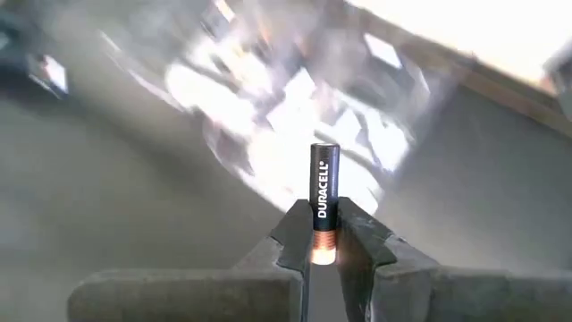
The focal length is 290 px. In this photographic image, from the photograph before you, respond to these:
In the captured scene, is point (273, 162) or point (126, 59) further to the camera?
point (126, 59)

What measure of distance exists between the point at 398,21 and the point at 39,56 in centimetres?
54.4

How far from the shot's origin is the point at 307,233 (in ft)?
0.25

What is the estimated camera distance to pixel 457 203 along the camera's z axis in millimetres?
339

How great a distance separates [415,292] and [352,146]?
1.069 feet

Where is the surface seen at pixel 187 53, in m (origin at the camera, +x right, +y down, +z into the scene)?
(-0.152, -0.160, 0.427)

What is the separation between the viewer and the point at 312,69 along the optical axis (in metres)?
0.40

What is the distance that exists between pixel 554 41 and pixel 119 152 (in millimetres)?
581

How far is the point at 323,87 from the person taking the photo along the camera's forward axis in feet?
1.27

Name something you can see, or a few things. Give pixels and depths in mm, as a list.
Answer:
- dark copper-ended battery (322, 205): 102 mm

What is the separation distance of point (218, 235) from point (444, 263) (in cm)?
26.7

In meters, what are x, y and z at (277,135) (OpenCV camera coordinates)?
(-0.017, -0.035, 0.379)

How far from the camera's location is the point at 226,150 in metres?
0.39

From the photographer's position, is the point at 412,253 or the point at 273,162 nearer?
the point at 412,253

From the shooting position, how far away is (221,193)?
0.37 metres

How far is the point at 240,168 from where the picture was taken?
0.38 m

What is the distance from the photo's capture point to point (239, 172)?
1.238 feet

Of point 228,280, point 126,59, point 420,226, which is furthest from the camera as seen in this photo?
point 126,59
